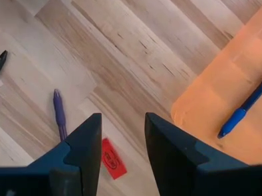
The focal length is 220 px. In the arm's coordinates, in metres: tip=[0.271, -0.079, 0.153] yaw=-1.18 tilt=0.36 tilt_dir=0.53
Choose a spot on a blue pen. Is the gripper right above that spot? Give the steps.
Blue pen: pixel (256, 94)
Where the gripper would land: (121, 99)
Offset right in the picture ≈ 0.168 m
Offset up in the picture ≈ 0.008 m
Picture right, in the arm's axes = (cos(yaw), sin(yaw)) = (cos(-1.18), sin(-1.18)) = (0.381, -0.925)
Picture up, in the arm's axes = (-sin(yaw), cos(yaw)) = (0.925, 0.381)
Move = offset right * picture right + offset up * picture up = 0.168 * (0.381, -0.925) + 0.008 * (0.925, 0.381) = (0.071, -0.152) m
New position = tip + move = (0.271, -0.079) + (0.071, -0.152) = (0.342, -0.231) m
Length of the move = sqrt(0.071^2 + (-0.152)^2) = 0.168 m
Lined up (within 0.02 m)? 0.168 >= 0.02, so no
